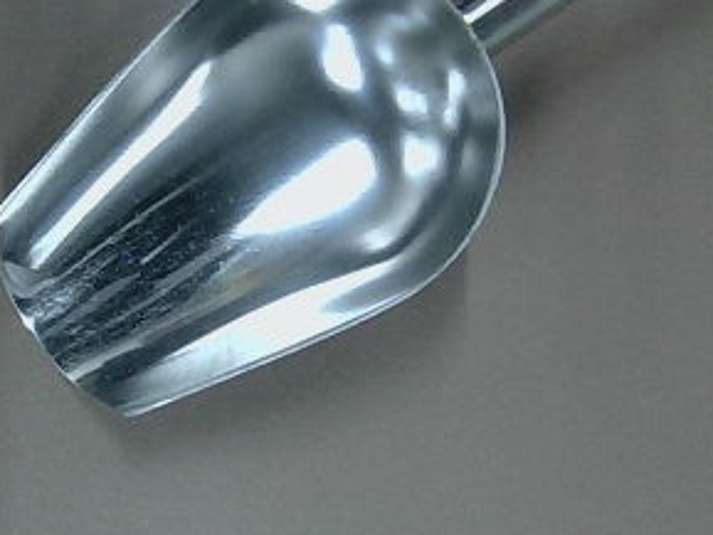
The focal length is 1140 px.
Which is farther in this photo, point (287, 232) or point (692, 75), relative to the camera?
point (692, 75)

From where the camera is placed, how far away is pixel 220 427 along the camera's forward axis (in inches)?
13.23

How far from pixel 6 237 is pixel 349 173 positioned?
0.098m

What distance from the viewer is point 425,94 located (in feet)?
1.027

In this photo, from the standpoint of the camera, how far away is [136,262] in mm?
312

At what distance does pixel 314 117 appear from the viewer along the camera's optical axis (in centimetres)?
31.4

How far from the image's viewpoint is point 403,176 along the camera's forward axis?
31.7cm

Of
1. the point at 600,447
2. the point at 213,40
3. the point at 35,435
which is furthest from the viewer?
the point at 600,447

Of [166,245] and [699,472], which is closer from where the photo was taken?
[166,245]

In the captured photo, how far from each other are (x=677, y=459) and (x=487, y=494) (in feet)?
0.190

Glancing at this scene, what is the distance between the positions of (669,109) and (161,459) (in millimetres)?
183

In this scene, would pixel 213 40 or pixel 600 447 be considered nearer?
pixel 213 40

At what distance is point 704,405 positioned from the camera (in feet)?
1.176

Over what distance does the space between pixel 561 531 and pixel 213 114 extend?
0.162m

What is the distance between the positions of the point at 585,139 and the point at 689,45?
41 mm

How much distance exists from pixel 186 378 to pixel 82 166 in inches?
2.57

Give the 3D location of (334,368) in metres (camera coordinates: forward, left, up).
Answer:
(0.341, 0.007, -0.030)

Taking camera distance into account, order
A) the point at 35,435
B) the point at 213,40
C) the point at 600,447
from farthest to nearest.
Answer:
the point at 600,447 → the point at 35,435 → the point at 213,40

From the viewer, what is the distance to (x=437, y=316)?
1.137 feet

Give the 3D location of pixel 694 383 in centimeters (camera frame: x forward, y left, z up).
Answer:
(35.8, -10.0, -3.5)

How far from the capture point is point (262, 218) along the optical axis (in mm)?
313

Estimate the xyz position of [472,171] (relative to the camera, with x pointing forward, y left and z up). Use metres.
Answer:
(0.310, -0.030, 0.025)

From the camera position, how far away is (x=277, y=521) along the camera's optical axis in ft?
1.109
